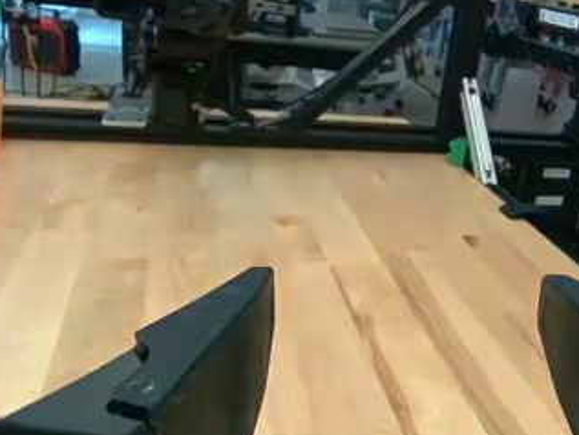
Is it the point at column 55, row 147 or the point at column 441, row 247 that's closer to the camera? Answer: The point at column 441, row 247.
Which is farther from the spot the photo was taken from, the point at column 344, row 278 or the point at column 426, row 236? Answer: The point at column 426, row 236.
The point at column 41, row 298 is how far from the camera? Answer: About 41.8 centimeters.
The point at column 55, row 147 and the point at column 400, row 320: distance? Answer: About 45.3 centimeters.
